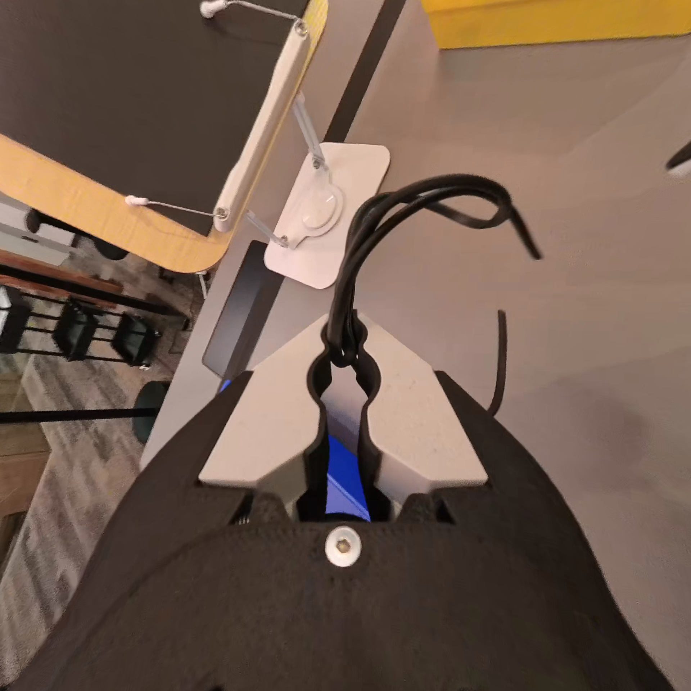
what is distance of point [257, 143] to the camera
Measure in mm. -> 287 millimetres
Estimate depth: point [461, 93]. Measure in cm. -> 38 centimetres
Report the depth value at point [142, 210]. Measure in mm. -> 298 millimetres
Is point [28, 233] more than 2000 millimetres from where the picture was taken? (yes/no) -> yes
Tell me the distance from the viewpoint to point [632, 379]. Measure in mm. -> 255 millimetres
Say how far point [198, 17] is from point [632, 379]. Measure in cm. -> 52 centimetres
